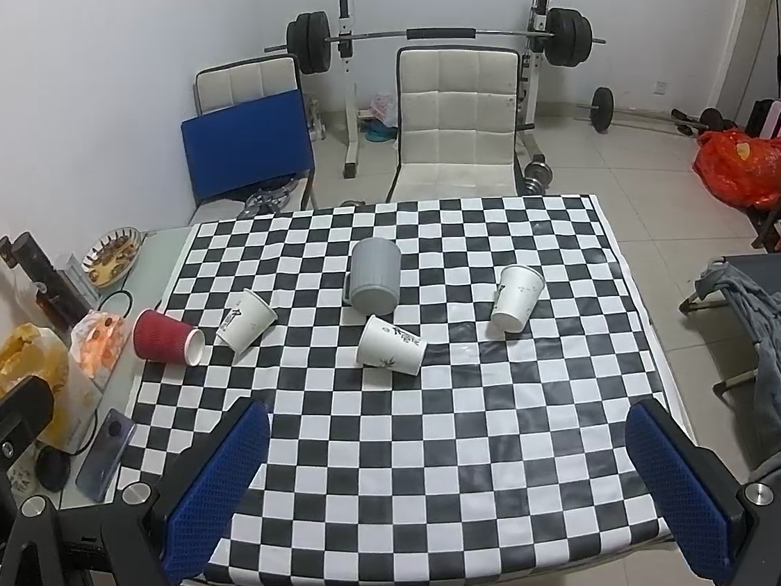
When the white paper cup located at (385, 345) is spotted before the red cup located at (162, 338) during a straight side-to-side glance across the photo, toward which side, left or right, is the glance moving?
left
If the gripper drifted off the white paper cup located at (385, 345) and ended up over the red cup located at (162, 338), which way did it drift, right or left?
left
